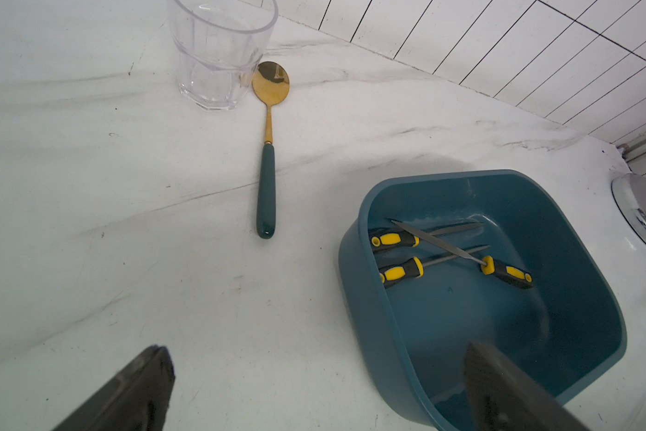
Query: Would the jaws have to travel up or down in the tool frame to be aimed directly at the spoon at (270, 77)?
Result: up
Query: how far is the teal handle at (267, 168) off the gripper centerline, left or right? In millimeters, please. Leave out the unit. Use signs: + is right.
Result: -35
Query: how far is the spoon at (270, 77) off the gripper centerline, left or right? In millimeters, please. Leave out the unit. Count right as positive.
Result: -38
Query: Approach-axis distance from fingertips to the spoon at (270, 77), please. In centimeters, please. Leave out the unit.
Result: 26.4
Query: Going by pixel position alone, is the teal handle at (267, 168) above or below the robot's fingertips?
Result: above
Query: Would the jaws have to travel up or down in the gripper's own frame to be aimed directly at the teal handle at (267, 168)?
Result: down
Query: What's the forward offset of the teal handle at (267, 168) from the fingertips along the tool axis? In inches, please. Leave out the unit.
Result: 7.3
